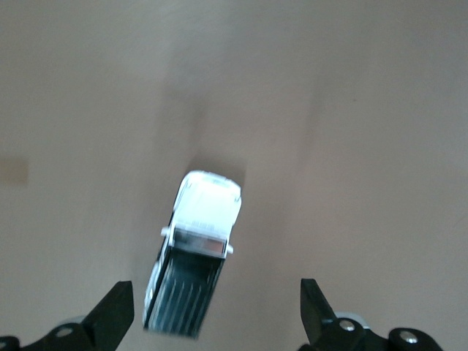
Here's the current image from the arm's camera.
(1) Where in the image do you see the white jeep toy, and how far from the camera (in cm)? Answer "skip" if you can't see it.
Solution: <197, 252>, 20.9 centimeters
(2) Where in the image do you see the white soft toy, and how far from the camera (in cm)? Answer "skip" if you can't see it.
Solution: skip
